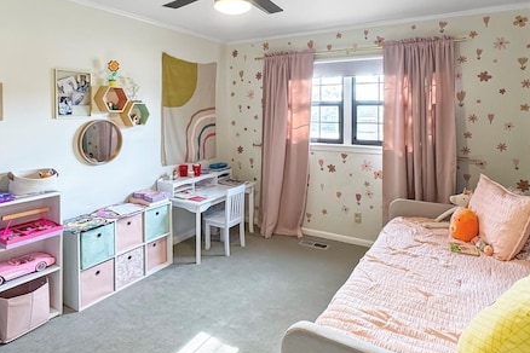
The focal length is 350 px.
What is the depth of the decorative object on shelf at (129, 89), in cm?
326.1
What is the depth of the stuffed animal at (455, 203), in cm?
282.0
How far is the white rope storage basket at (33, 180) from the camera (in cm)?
242.0
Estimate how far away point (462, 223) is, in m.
2.445
